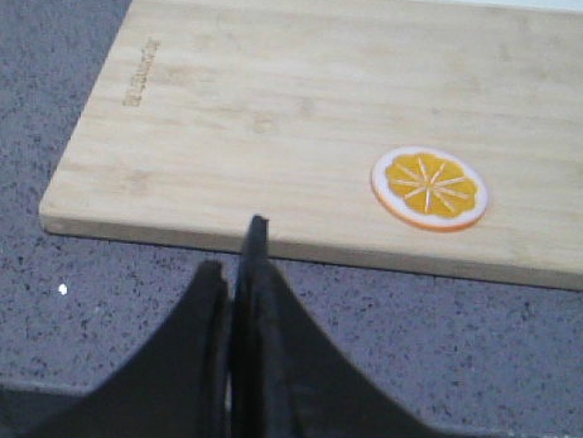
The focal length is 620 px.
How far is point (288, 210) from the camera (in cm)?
30.8
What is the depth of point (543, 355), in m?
0.272
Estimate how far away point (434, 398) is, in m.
0.256
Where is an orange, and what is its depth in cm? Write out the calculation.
Location: (423, 184)
Endpoints: (372, 169), (486, 207)
Size in the image = √((486 − 372)² + (207 − 169)²) = 120 px
Actual size ≈ 5.8 cm
Depth = focal length × actual size ÷ size in the image = 620 × 5.8 ÷ 120 = 30.0 cm
